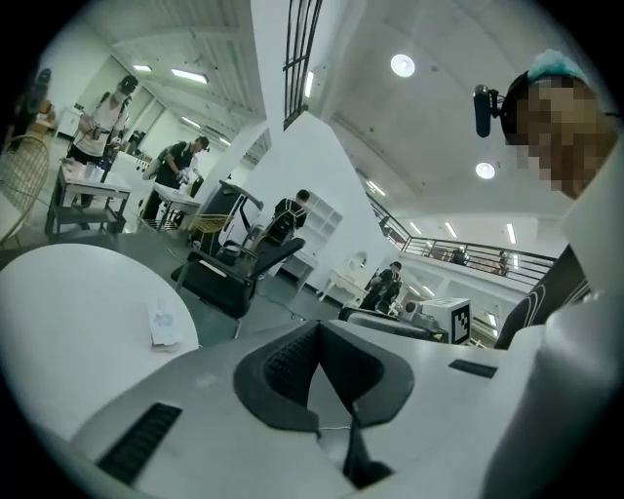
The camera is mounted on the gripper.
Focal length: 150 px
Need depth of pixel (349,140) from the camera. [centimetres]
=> About 600.4 cm.
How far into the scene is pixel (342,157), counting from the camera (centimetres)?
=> About 322.5 cm.
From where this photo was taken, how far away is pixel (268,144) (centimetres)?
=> About 294.4 cm.
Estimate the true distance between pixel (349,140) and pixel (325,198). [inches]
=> About 197.0 in.
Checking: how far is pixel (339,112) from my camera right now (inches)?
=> About 188.3 in.
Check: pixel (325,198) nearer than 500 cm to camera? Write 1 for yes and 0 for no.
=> 1
